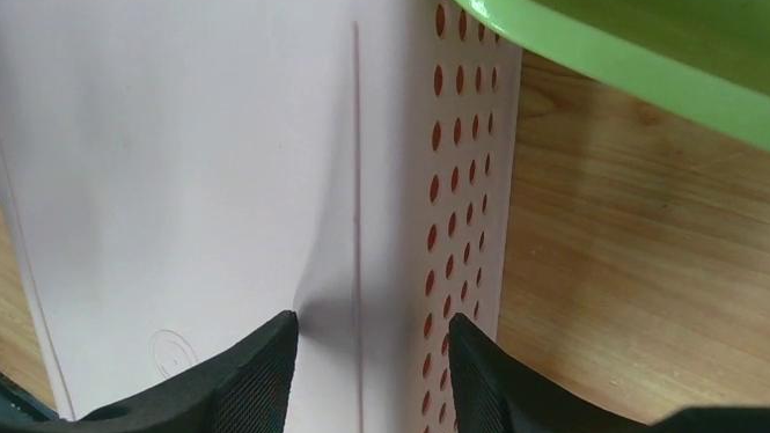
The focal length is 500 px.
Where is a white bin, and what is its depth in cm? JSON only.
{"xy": [250, 133], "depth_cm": 13.6}
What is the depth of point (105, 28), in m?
0.15
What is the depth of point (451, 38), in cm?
12.6
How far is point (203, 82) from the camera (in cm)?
13.8
